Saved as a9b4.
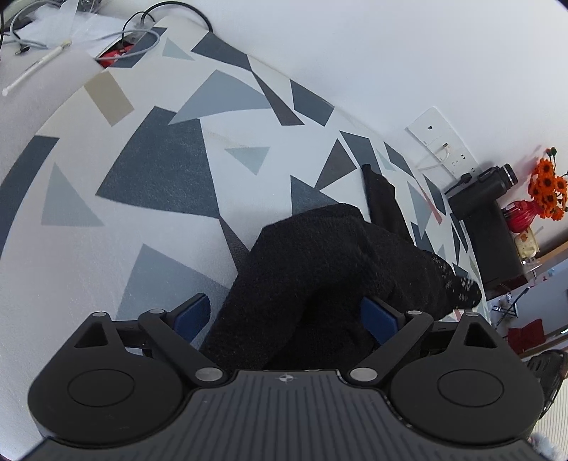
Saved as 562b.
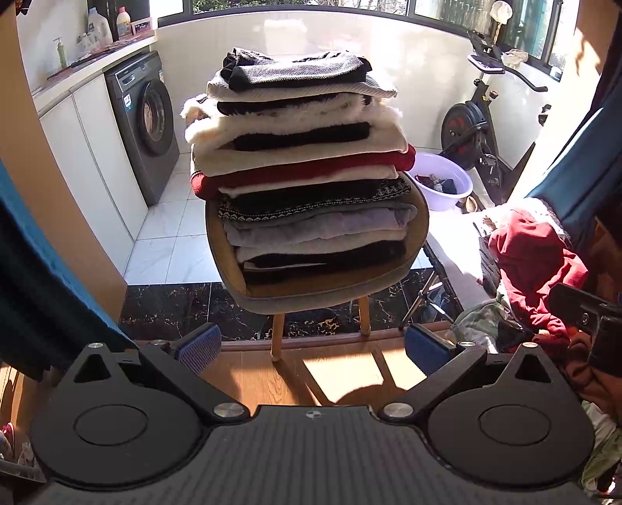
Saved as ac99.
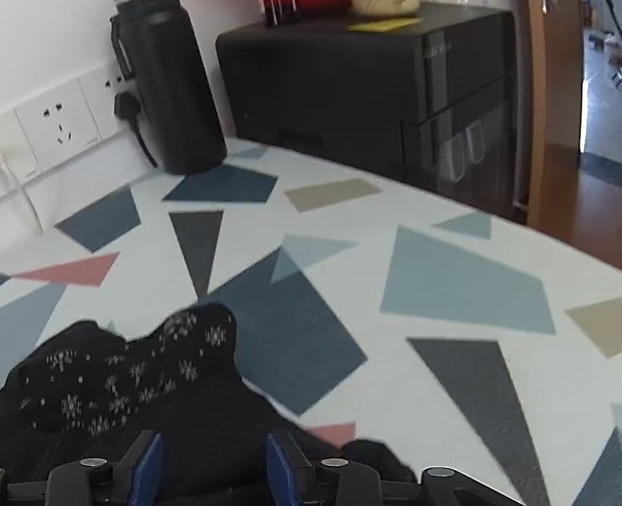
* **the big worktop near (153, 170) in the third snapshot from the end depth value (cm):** 20.4
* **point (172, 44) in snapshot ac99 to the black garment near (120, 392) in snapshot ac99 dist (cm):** 39.7
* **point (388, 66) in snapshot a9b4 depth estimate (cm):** 40.8
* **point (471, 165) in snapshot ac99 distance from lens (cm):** 60.2
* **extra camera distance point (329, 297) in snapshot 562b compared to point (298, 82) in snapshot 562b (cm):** 17.9
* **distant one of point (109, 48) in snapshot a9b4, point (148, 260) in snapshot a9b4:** point (109, 48) in snapshot a9b4
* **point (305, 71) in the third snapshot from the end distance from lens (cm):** 42.8
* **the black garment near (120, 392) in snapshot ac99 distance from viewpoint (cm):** 24.5
